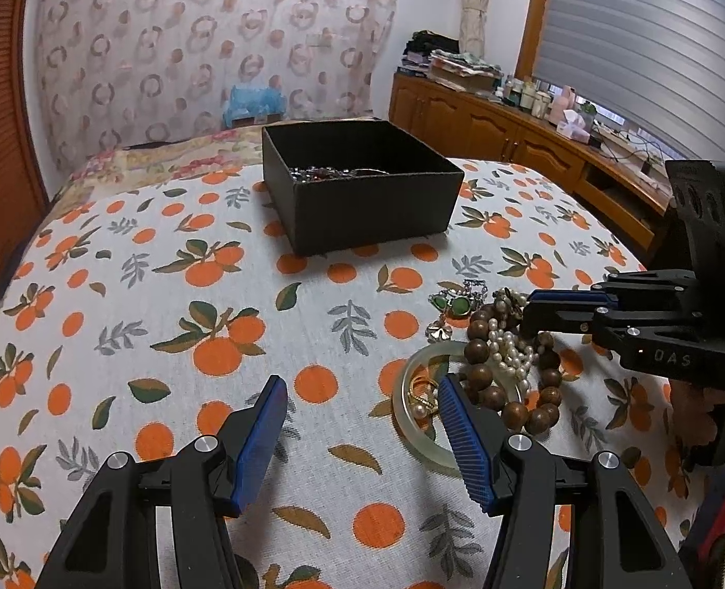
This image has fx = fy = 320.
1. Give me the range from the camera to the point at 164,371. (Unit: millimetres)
~142 mm
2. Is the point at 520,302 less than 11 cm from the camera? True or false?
False
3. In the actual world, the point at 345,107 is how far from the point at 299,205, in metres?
~2.102 m
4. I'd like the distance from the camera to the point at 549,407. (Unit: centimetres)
~13.8 cm
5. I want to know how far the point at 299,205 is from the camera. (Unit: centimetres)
~18.3 cm
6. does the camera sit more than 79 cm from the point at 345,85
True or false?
True
